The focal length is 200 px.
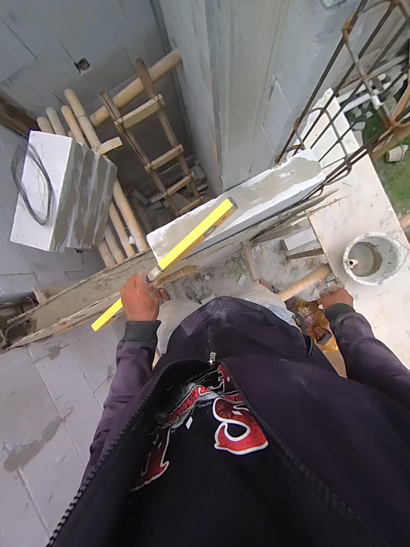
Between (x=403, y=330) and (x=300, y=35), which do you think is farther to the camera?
(x=403, y=330)

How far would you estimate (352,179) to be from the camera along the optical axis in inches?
44.29

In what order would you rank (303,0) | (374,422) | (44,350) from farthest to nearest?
(44,350)
(303,0)
(374,422)

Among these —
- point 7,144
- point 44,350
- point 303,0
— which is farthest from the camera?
point 7,144

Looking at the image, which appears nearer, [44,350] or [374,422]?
[374,422]

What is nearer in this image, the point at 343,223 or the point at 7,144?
the point at 343,223

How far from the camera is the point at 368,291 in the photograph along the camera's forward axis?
113.2 centimetres

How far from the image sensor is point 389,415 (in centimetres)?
16.4

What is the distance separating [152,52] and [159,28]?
14.6cm

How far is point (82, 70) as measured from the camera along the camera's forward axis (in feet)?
4.884

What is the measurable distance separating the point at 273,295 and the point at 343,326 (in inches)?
9.45

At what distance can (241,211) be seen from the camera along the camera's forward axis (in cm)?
57.9

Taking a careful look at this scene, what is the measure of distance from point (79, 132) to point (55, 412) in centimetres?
170.1

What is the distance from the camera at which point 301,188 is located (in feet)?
1.823

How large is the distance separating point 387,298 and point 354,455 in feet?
4.383

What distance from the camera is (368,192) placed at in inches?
43.91

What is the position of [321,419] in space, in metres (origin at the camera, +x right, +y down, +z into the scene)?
(0.100, 0.125, 0.171)

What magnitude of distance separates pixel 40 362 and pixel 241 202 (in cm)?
115.1

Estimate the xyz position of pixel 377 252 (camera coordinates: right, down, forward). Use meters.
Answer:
(0.921, -0.111, 1.071)

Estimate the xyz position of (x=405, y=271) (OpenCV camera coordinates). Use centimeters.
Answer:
(109.9, -1.2, 109.6)

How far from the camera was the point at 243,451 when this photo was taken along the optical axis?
16.4 cm

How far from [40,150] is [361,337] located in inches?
55.27

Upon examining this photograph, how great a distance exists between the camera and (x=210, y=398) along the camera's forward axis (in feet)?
0.742
